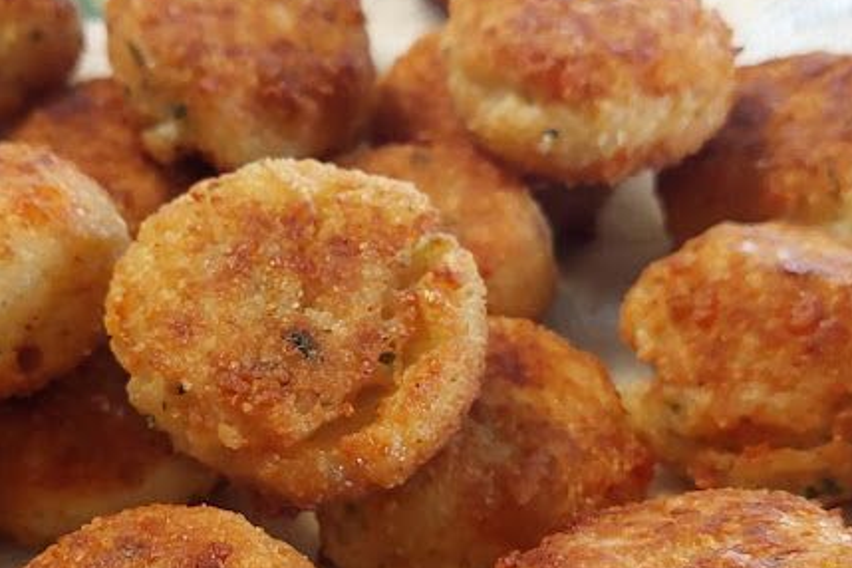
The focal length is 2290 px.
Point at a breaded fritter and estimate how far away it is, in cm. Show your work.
Pixel: (300, 328)
Edges: (110, 288), (479, 368)
Apparent size = sqrt((479 - 110)^2 + (368 - 288)^2) = 378 px
Actual size ≈ 4.7 cm
Distance from the camera = focal length * actual size / apparent size = 2290 * 4.7 / 378 = 28.5 cm
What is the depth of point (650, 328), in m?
0.313
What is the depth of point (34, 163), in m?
0.305
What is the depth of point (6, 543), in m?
0.315
